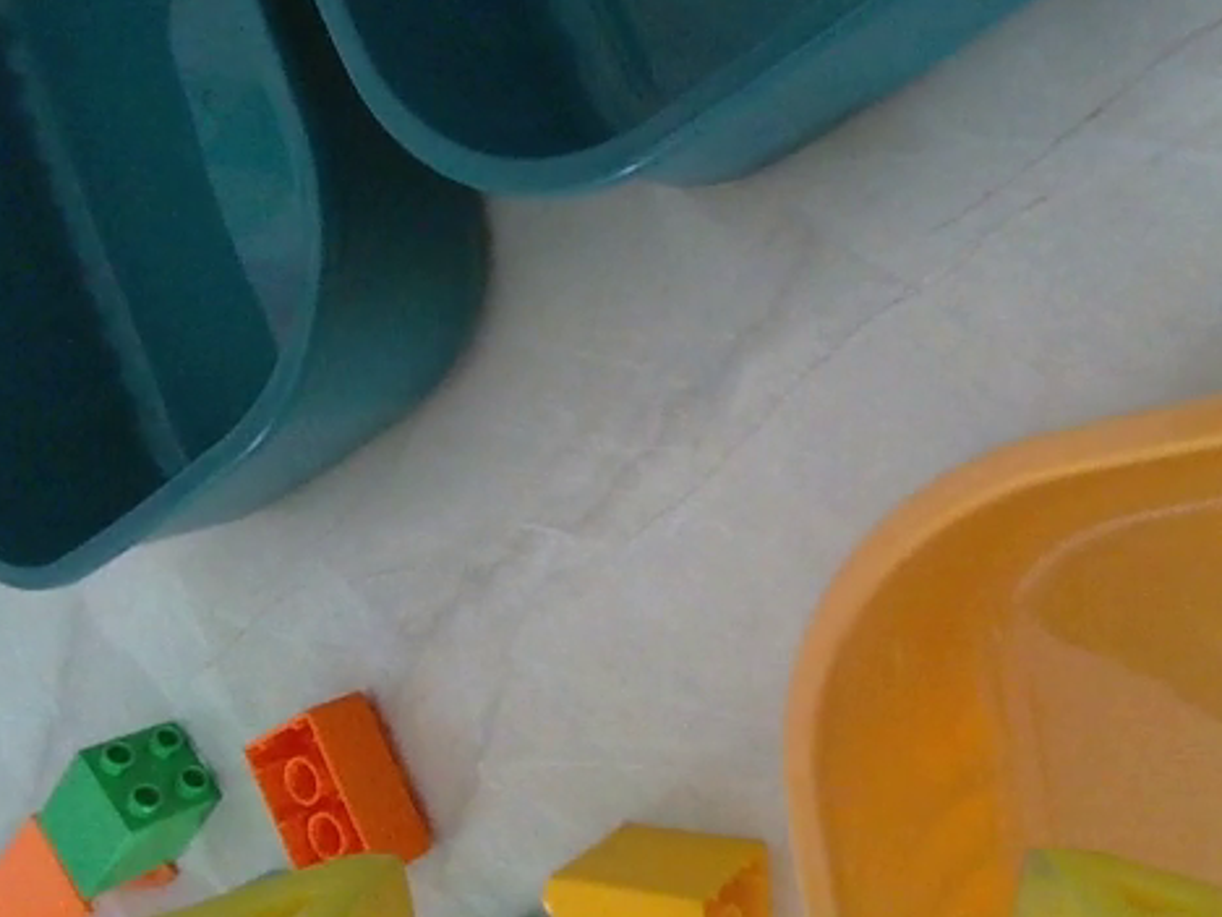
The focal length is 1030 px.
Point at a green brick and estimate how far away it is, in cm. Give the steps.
Pixel: (134, 800)
Edges: (50, 840), (207, 769)
Apparent size = √((207 - 50)² + (840 - 769)²) = 172 px
Actual size ≈ 5.1 cm
Distance = focal length · actual size / apparent size = 1030 · 5.1 / 172 = 30.5 cm
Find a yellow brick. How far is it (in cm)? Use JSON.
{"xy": [661, 913], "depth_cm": 21.2}
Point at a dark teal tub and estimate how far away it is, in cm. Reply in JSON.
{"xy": [544, 37], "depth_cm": 22.5}
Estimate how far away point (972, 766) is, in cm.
19.6
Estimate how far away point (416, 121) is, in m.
0.172
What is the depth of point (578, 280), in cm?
23.9
